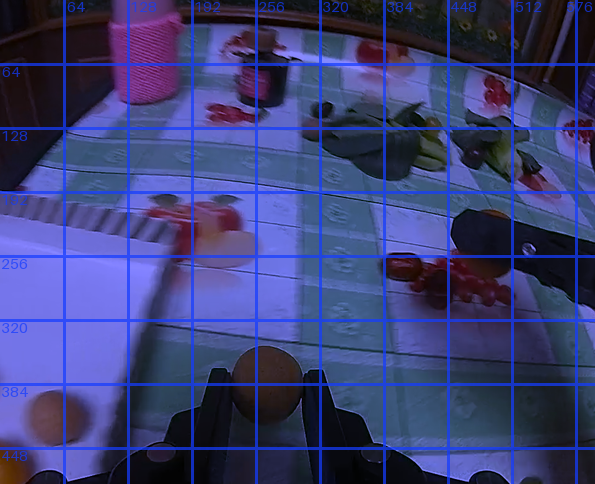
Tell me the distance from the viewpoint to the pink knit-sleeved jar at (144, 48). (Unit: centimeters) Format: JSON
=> {"value_cm": 35.4}
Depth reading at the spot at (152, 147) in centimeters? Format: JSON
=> {"value_cm": 33.5}
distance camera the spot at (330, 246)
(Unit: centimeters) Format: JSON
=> {"value_cm": 26.8}
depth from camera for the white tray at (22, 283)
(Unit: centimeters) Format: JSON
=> {"value_cm": 18.9}
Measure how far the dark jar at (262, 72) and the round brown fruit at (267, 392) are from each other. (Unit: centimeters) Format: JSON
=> {"value_cm": 37.5}
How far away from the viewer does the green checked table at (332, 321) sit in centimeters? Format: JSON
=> {"value_cm": 22.2}
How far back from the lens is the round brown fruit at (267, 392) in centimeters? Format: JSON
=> {"value_cm": 10.7}
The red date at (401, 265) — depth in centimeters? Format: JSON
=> {"value_cm": 25.2}
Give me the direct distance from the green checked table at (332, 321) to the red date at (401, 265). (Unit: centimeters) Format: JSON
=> {"value_cm": 6.6}
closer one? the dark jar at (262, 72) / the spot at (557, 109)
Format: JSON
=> {"value": "dark jar at (262, 72)"}
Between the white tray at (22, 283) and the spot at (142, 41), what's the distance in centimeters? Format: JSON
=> {"value_cm": 28.9}
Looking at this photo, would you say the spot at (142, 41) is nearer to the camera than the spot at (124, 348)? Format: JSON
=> {"value": false}
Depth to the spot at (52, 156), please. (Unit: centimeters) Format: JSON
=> {"value_cm": 30.5}
